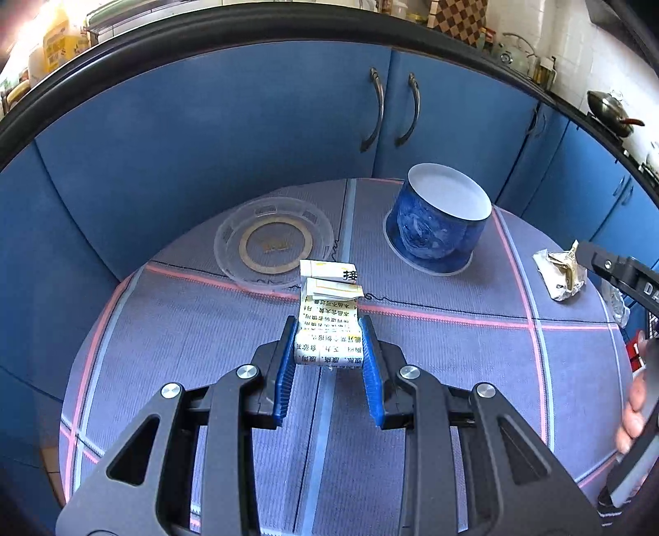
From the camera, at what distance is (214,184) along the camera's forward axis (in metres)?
0.222

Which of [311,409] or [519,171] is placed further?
[519,171]

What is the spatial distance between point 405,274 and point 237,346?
0.127 meters

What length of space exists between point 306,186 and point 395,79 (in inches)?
7.04

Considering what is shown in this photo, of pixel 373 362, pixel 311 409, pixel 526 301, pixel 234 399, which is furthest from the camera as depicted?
pixel 526 301

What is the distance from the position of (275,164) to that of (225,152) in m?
0.058

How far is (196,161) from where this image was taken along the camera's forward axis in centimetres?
19.3

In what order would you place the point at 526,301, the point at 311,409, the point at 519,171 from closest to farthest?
the point at 311,409, the point at 526,301, the point at 519,171

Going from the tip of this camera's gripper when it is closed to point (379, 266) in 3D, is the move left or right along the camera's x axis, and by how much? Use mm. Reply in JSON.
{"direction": "right", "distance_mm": 37}

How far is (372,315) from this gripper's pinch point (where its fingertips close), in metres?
0.042

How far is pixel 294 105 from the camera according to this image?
0.682 feet

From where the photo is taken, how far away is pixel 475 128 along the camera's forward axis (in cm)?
40.2

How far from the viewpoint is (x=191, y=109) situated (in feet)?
0.518

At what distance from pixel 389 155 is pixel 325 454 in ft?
1.160

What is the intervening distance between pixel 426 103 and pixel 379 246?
0.255 metres

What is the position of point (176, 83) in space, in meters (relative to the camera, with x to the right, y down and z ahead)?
(-0.119, -0.142, 0.133)

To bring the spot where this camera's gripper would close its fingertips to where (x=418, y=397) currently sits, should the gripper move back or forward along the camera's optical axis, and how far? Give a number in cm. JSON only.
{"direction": "back", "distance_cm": 6.7}

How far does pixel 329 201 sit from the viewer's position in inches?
8.92

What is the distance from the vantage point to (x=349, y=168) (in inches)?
12.23

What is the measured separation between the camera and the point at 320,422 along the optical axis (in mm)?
119

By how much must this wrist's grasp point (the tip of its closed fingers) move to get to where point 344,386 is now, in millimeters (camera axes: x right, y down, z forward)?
(9, 33, 2)

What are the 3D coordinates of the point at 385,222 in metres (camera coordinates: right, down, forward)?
(0.049, -0.038, 0.215)

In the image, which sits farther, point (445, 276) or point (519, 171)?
point (519, 171)

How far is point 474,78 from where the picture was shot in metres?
0.292

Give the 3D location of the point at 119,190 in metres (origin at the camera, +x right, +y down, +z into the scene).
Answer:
(-0.186, -0.067, 0.162)

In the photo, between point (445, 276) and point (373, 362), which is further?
point (445, 276)

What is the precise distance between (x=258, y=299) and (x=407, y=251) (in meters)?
0.114
